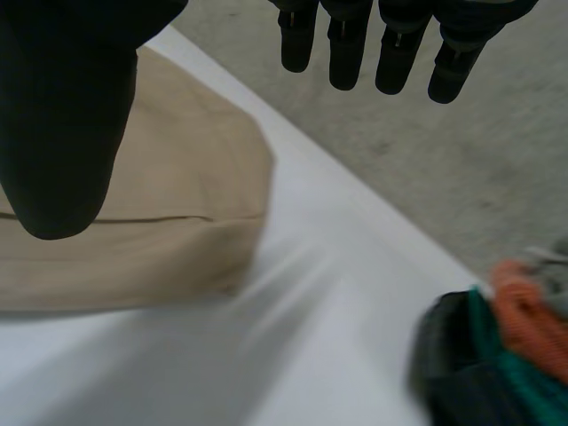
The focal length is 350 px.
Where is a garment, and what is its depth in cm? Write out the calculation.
Position in the image: (533, 333)
Edge pixels: (504, 342), (551, 311)
Apparent size = sqrt((551 - 504)^2 + (342 - 311)^2) = 56 px
True size ≈ 3.8 cm
Depth = focal length * true size / apparent size = 350 * 3.8 / 56 = 23.8 cm
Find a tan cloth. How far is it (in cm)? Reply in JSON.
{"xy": [148, 262], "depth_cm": 22.3}
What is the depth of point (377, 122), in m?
0.65
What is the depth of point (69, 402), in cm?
15.2
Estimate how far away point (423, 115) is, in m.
0.61
